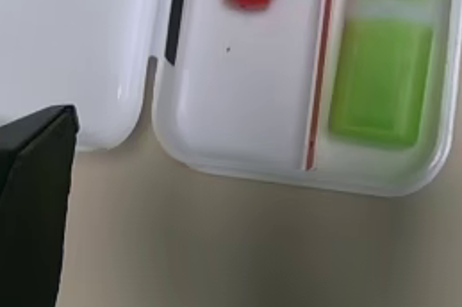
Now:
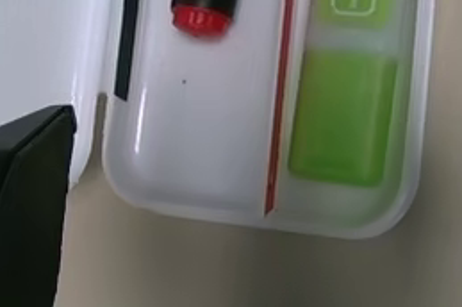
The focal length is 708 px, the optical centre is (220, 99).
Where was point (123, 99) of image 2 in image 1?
[172, 63]
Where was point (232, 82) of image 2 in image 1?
[275, 49]
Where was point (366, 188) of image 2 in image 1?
[402, 147]
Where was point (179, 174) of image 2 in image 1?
[223, 133]
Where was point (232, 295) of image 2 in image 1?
[271, 247]
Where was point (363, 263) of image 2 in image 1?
[396, 218]
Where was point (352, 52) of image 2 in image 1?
[390, 20]
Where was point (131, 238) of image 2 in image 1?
[176, 193]
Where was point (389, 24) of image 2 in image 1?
out of view
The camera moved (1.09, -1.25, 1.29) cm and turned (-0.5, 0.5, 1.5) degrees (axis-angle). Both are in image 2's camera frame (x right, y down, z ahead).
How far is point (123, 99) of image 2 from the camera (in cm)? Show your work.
Match in image 1: (172, 63)
Lens distortion: small
Without the rotation = (172, 63) rotated by (0.5, -0.5, -1.5) degrees = (165, 58)
Disparity in x = 165 - 123 = 42 px
Pixels from centre = 165 - 220 = -55 px
Depth = (focal length × move right - pixels from centre × move ahead) / disparity = (708 × 1.09 - (-55) × 1.29) / 42 = (771.72 - (-70.95)) / 42 = 842.67 / 42 = 20.1 cm
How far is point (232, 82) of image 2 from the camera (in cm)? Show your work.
Match in image 1: (275, 49)
Lens distortion: small
Without the rotation = (275, 49) rotated by (0.5, -0.5, -1.5) degrees = (267, 41)
Disparity in y = 41 - 82 = -41 px
Pixels from centre = 41 - 99 = -58 px
Depth = (focal length × move down - pixels from centre × move ahead) / disparity = (708 × (-1.25) - (-58) × 1.29) / (-41) = (-885 - (-74.82)) / (-41) = -810.18 / (-41) = 19.8 cm
